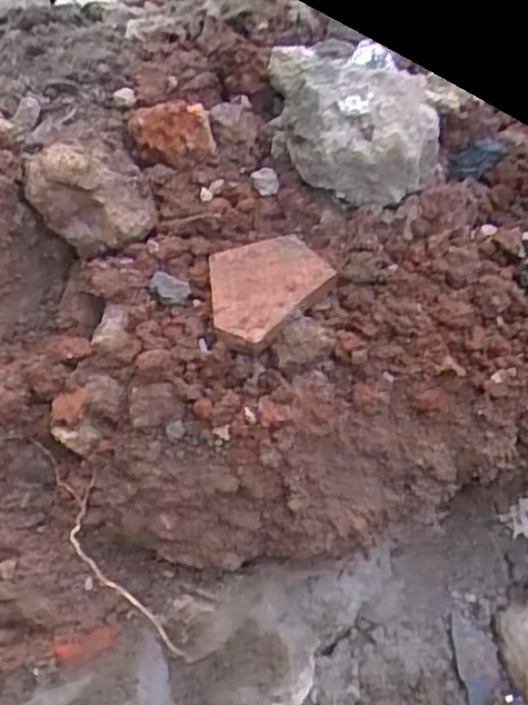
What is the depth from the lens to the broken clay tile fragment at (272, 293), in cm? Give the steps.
Edges: (209, 276), (336, 276)
Real size parallel to the image plane ≈ 5.1 cm
Size in the image = 336 - 209 = 127 px
Focal length ≈ 690 px
Distance = focal length × real size / size in the image = 690 × 5.1 / 127 = 27.7 cm
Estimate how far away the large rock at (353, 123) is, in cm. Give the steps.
Edges: (279, 123), (439, 123)
Real size parallel to the image plane ≈ 7.3 cm
Size in the image = 439 - 279 = 160 px
Distance = focal length × real size / size in the image = 690 × 7.3 / 160 = 31.5 cm
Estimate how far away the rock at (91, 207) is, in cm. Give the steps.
Edges: (26, 199), (153, 199)
Real size parallel to the image plane ≈ 5.4 cm
Size in the image = 153 - 26 = 127 px
Distance = focal length × real size / size in the image = 690 × 5.4 / 127 = 29.3 cm
